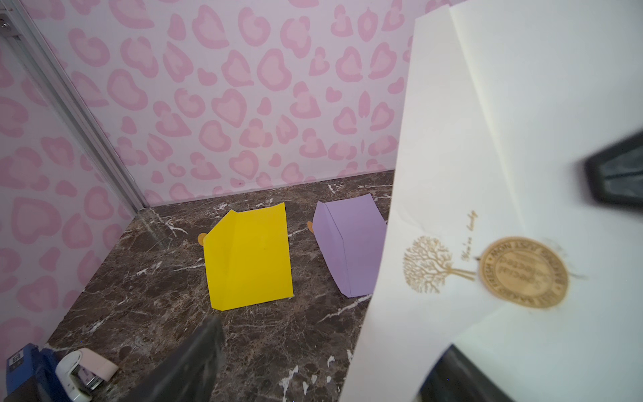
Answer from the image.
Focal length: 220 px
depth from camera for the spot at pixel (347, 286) 35.7 cm
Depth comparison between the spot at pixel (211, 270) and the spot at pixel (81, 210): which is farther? the spot at pixel (81, 210)
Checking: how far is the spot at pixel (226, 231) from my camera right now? 45.3 cm
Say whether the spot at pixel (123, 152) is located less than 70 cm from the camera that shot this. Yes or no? yes
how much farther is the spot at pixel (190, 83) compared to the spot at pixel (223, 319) 12.4 cm
